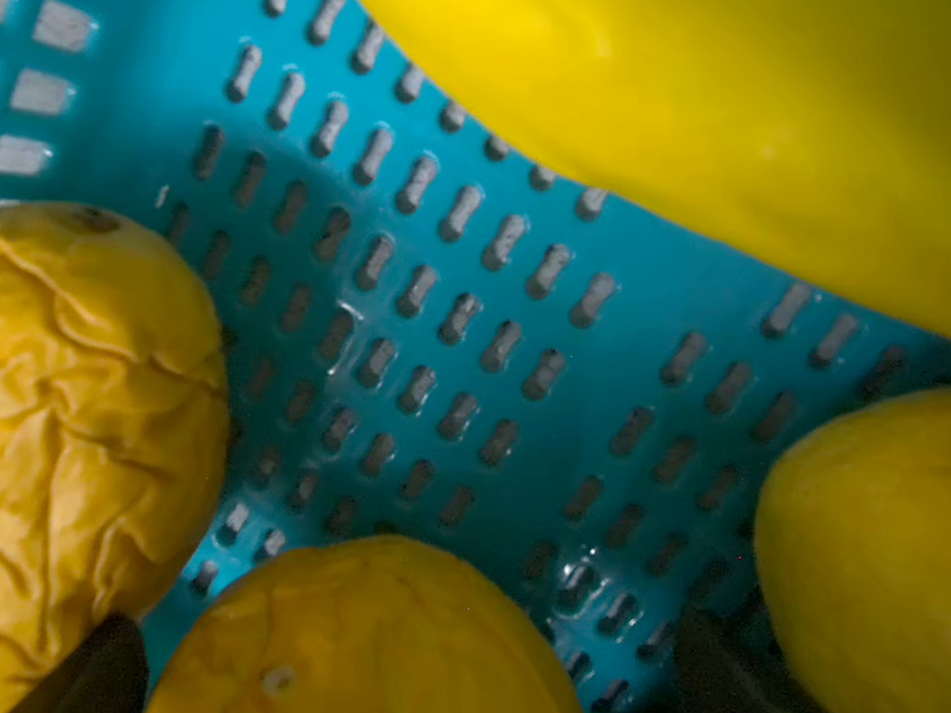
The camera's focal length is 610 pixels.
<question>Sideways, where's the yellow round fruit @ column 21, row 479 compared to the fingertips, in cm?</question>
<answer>left: 4.7 centimeters</answer>
